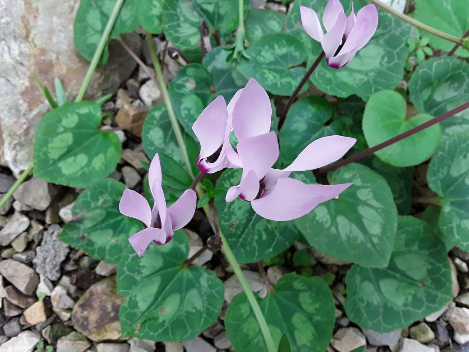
Could a parallel gripper set to 0.97 inches close around the heart-shaped leaf at pixel x=401, y=281? Write 1 for yes and 0 for no.
0
how far the grey rock at pixel x=50, y=254 from the heart-shaped leaf at pixel x=401, y=281
Roughly is fine.
Approximately 8 inches
